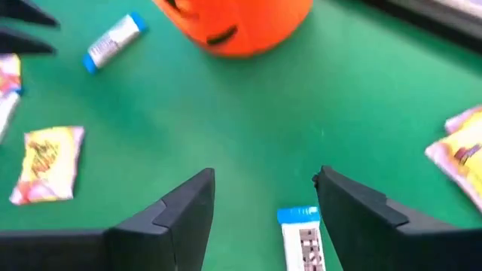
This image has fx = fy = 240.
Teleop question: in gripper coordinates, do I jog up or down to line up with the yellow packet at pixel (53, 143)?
Down
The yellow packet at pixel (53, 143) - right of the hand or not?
No
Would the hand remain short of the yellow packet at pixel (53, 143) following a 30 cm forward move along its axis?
No
